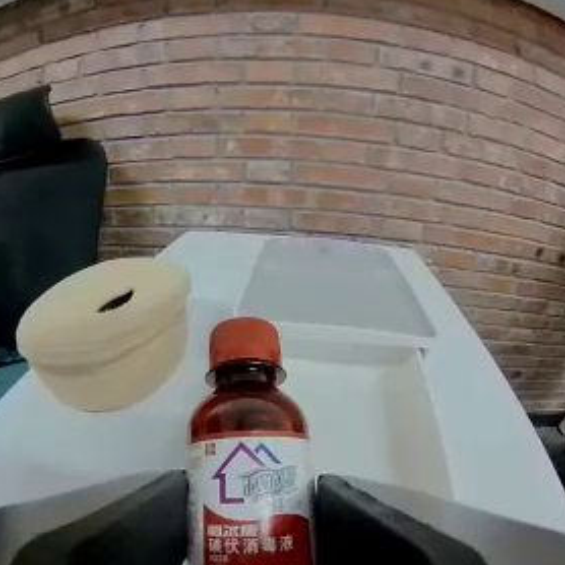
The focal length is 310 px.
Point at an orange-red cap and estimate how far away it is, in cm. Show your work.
Location: (242, 338)
Edges: (210, 344), (279, 340)
Size in pixels = √((279 - 210)² + (344 - 340)²) = 69 px
True size ≈ 2.6 cm
Depth = focal length · true size / size in pixels = 310 · 2.6 / 69 = 11.7 cm
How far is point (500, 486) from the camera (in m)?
0.22
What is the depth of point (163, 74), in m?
0.61
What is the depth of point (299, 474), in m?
0.10
